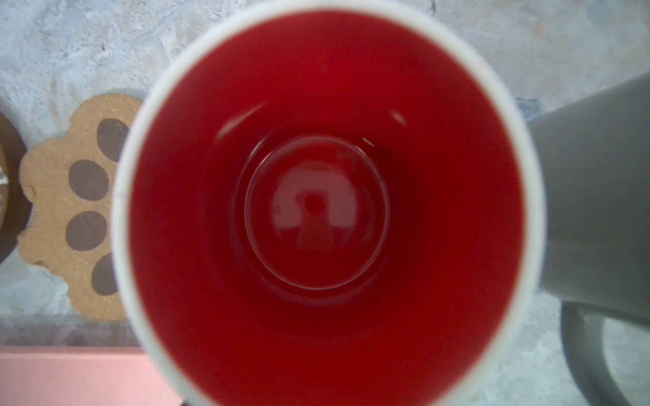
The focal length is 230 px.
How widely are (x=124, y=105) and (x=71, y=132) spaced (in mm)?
34

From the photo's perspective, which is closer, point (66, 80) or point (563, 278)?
point (563, 278)

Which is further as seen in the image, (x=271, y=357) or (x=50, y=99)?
(x=50, y=99)

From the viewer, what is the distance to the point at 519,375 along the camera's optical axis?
5.17 inches

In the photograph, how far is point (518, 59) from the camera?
13.4 centimetres

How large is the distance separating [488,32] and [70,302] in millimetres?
291

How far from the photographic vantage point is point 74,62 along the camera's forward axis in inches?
5.44

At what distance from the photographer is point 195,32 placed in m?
0.14

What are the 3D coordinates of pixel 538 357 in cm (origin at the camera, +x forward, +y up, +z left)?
(13.1, -8.3, -13.2)

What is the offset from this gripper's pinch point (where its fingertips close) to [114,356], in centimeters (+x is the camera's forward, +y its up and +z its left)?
(3.5, -3.1, 11.3)

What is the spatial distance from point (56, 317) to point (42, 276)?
0.03 m

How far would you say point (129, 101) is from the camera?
0.13 metres

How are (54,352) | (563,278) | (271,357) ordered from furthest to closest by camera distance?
(54,352)
(563,278)
(271,357)

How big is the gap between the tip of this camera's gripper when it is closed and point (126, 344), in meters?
0.12

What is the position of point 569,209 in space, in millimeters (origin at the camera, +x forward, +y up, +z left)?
(70, -2, -80)

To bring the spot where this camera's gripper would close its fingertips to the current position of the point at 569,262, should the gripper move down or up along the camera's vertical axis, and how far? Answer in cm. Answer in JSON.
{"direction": "up", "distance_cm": 3.3}

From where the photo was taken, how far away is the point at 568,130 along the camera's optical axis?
7.6 cm

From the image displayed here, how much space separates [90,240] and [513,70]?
10.42 inches

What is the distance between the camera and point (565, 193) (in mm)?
71

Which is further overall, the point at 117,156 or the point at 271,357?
the point at 117,156

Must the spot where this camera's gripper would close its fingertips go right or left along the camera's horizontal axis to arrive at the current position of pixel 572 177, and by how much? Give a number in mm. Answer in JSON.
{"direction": "right", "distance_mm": 79}

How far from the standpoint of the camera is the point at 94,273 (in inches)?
5.21

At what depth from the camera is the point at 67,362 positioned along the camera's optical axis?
0.13m

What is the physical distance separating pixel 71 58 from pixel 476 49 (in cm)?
24.3

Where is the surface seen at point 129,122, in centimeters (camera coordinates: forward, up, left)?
(13.3, 4.4, 10.5)

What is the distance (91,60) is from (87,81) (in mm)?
12

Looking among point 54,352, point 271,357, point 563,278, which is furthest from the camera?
point 54,352
